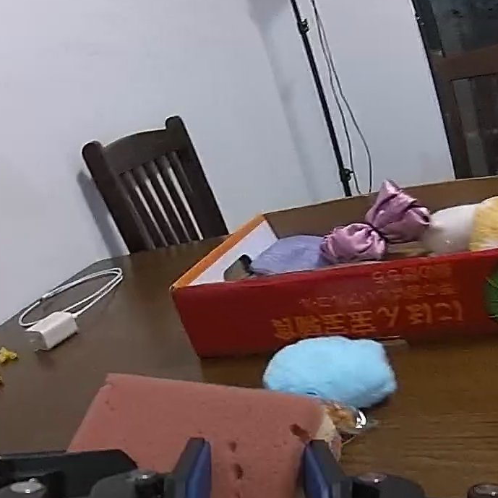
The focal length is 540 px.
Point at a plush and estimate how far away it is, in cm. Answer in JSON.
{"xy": [341, 371], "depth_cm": 33.1}
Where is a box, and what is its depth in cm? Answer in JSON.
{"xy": [465, 292], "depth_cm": 36.1}
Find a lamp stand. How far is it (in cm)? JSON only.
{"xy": [301, 24], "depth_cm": 164.9}
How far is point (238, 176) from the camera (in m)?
1.660
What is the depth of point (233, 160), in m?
1.643
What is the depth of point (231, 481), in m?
0.147
